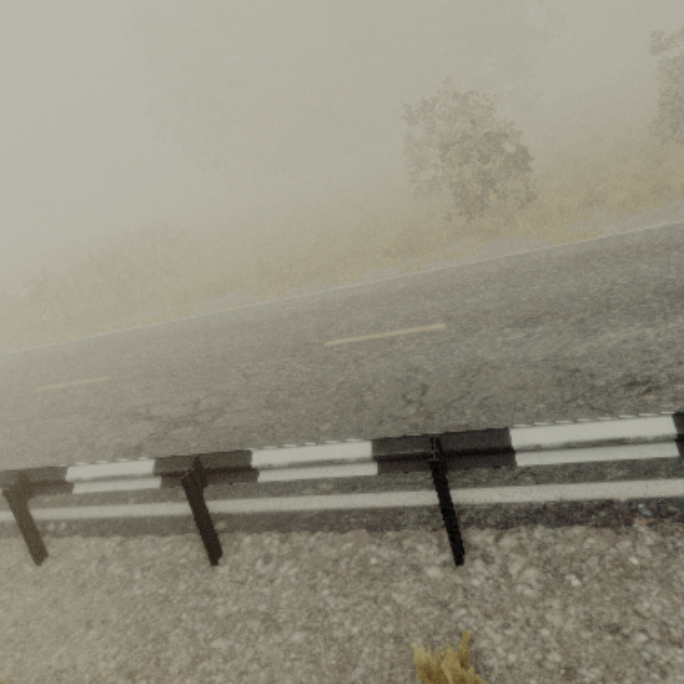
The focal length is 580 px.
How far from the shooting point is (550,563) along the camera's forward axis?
4.34m

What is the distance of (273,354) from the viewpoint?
8.93 metres

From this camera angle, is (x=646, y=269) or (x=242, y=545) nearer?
(x=242, y=545)

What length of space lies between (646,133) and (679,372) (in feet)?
57.5

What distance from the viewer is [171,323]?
13079 mm

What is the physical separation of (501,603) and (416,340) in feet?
14.0

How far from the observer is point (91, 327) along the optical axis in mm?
15440

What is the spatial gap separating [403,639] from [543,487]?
1.63 m

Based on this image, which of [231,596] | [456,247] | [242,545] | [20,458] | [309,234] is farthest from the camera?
[309,234]

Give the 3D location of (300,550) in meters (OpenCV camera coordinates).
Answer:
(-0.38, 1.71, 5.00)

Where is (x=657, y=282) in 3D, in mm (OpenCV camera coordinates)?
(3920, -807, 7862)

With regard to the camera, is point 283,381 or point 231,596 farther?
point 283,381

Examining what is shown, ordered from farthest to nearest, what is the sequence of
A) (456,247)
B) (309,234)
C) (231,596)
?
1. (309,234)
2. (456,247)
3. (231,596)

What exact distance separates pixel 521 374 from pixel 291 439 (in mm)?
2535

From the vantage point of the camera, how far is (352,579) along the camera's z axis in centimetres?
460

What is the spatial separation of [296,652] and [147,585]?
167cm

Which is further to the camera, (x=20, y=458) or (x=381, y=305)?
(x=381, y=305)

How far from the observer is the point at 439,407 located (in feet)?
20.6

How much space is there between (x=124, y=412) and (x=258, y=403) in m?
2.28

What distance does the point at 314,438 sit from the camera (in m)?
6.31

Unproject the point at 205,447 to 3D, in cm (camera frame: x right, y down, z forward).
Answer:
(-160, 120, 672)

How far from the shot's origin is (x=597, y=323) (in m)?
7.14

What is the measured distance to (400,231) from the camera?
15200 mm
